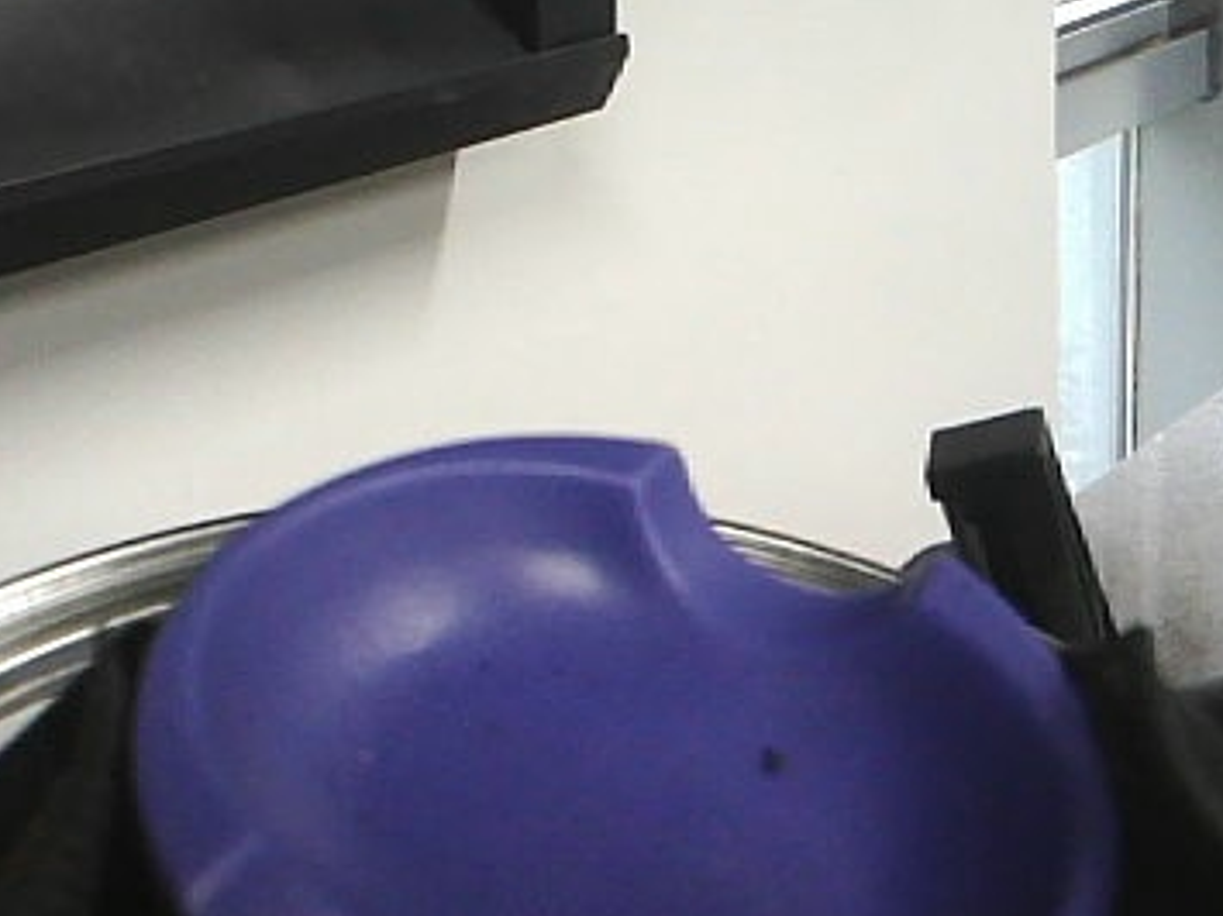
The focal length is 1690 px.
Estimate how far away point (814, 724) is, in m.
0.120
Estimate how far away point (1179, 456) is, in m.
0.950
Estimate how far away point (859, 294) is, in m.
0.750
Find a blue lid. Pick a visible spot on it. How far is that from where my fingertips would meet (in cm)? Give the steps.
Where the fingertips would meet: pixel (630, 754), depth ≈ 11.6 cm
Blue lid: pixel (614, 841), depth ≈ 11.3 cm
Forward = object depth - fingertip depth = 11.3 - 11.6 = -0.3 cm
Right of the fingertips ≈ -0.1 cm
Down from the fingertips ≈ 0.5 cm
Distance = √(forward² + right² + down²) = √((-0.3)² + (-0.1)² + 0.5²) = 0.6 cm
